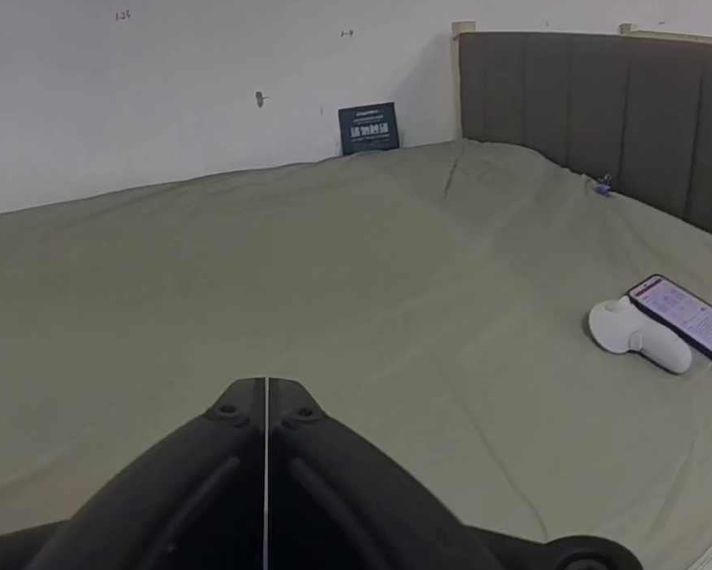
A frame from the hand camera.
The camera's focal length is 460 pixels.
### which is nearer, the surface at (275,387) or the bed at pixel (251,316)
The surface at (275,387)

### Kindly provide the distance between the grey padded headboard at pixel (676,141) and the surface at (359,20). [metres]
0.898 m

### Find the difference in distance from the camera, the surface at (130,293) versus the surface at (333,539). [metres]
0.547 m

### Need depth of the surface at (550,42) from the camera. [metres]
0.832 m

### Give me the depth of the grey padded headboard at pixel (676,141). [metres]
0.619 m

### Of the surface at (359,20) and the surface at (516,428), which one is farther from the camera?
The surface at (359,20)

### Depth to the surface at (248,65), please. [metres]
1.107 m

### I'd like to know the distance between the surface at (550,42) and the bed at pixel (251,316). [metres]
0.803 m

